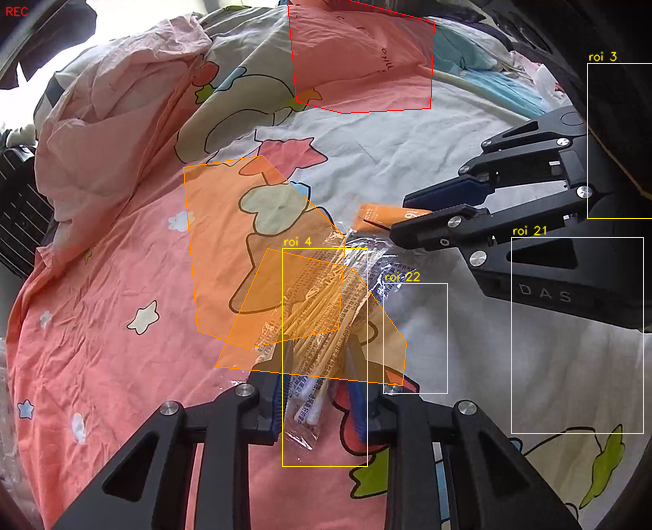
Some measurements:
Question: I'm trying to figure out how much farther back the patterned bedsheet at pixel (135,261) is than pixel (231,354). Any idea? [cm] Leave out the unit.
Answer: 5.7

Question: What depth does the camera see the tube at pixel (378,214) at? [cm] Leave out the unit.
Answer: 14.9

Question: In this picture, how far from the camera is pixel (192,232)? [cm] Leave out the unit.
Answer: 19.6

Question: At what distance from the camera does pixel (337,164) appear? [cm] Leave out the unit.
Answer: 20.4

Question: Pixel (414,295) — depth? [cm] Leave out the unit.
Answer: 13.7

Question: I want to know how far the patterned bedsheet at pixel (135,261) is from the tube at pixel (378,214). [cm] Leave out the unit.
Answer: 22.0

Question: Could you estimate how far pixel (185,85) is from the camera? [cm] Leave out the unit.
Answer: 23.3

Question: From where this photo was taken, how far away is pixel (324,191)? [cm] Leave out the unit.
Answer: 19.0

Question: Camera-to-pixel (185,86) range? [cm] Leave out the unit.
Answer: 23.4

